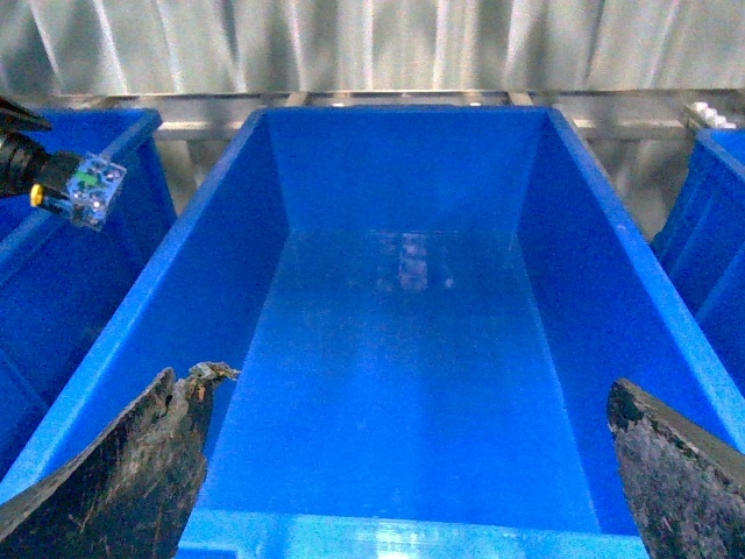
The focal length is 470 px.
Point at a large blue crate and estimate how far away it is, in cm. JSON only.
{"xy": [431, 285], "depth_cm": 57.5}
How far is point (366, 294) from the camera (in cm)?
56.6
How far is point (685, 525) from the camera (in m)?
0.075
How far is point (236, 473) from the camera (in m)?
0.391
